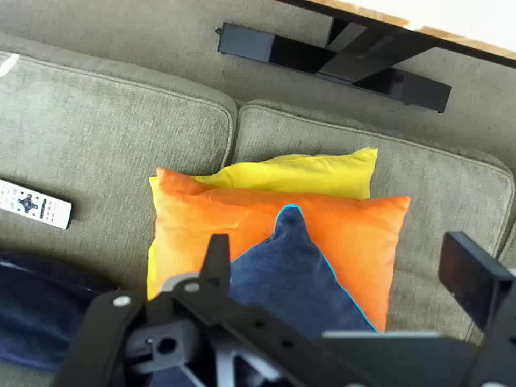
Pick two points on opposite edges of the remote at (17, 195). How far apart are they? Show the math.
Physical size ~ 5.1 cm
Opposite edges: (12, 212), (21, 186)
Size in pixels = sqrt((21 - 12)**2 + (212 - 186)**2) = 28 px
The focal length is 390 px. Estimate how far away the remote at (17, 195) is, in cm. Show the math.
Distance = focal length * physical size / size in pixels = 390 * 5.1 / 28 = 71.0 cm
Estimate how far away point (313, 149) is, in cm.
71.7
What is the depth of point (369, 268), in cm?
57.7
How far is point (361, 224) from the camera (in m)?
0.567
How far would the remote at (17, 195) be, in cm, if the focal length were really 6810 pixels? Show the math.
Distance = focal length * physical size / size in pixels = 6810 * 5.1 / 28 = 1240.4 cm
